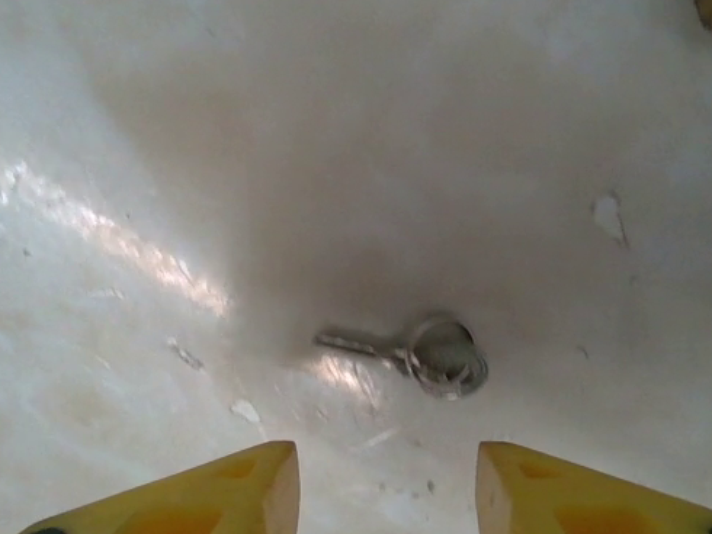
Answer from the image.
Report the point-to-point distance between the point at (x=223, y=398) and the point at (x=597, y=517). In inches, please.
2.9 inches

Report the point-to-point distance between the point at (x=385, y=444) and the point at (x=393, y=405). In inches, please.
0.4 inches

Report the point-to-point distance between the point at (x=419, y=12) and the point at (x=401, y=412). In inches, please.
3.0 inches

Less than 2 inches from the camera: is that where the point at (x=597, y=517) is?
Nope

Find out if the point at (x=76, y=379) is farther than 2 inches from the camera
Yep

